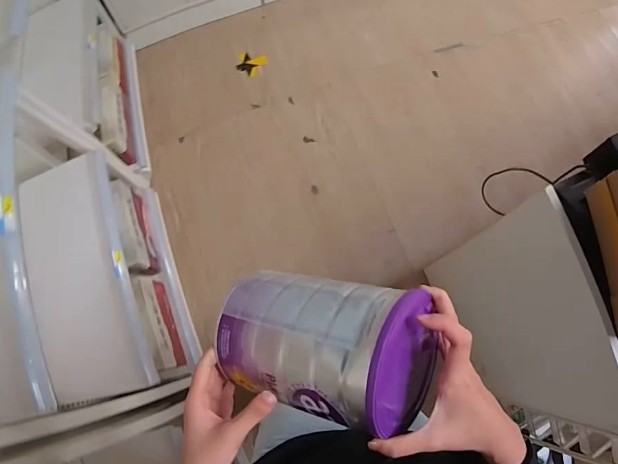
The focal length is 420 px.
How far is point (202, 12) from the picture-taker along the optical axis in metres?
1.572

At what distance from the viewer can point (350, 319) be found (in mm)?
313

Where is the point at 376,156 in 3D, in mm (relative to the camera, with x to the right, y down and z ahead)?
(242, -270, 1487)

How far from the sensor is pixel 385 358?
11.43 inches

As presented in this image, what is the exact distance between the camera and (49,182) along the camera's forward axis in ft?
3.080

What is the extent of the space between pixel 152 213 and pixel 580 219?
1.159 metres

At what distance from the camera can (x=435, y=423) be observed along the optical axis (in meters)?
0.296

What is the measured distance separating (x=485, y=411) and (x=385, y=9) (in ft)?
5.924

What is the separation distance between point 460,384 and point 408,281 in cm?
111.9

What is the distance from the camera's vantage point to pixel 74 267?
871mm

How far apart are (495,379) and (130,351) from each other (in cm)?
98.2

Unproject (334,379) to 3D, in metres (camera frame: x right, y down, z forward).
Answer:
(0.017, 0.108, 0.295)

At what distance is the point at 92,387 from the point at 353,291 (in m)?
0.795

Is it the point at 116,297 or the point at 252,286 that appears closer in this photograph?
the point at 252,286

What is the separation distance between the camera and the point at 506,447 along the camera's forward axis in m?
0.294

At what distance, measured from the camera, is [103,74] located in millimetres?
1194

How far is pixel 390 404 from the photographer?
0.989 feet

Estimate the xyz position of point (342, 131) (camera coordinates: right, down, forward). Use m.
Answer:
(0.124, -0.365, 1.511)

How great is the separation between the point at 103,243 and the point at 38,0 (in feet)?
3.043
